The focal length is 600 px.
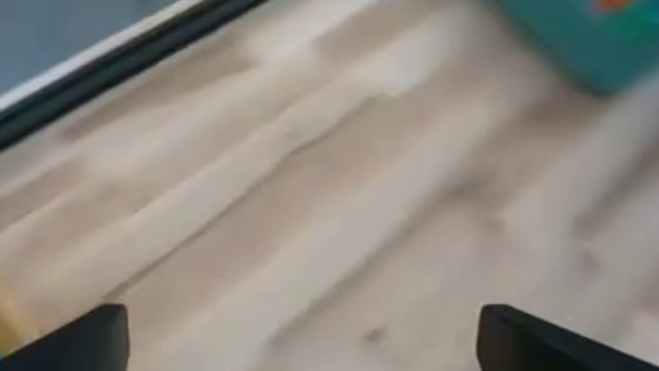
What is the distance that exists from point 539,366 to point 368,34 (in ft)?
1.640

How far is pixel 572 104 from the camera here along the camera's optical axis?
59.6 cm

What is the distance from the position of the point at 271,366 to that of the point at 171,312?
0.261 feet

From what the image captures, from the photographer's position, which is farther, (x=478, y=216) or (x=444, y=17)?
(x=444, y=17)

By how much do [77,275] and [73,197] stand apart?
60 mm

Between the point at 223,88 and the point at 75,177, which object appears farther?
the point at 223,88

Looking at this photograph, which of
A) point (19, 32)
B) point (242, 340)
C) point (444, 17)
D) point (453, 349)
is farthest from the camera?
point (19, 32)

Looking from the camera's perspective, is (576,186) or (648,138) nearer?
(576,186)

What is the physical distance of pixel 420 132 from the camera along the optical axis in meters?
0.532

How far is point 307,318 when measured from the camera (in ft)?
1.422

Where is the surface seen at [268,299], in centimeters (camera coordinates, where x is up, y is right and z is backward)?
(-8.3, -4.5, -43.1)

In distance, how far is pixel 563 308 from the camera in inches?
19.61

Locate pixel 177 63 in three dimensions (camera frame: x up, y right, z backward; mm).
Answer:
(100, -127, -493)

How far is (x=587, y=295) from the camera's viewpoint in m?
0.510

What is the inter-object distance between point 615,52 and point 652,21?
0.145m

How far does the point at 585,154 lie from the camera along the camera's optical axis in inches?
22.60

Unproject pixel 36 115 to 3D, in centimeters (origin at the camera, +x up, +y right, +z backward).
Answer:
(5.3, -21.9, -42.9)

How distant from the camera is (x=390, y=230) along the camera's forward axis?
1.588 feet

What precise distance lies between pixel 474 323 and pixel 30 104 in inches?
14.78

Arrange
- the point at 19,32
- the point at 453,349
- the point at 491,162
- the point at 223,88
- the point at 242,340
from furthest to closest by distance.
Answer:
the point at 19,32
the point at 491,162
the point at 223,88
the point at 453,349
the point at 242,340

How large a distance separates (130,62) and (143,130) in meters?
0.059

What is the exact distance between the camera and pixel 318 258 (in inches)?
17.95

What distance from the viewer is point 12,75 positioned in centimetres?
134.8
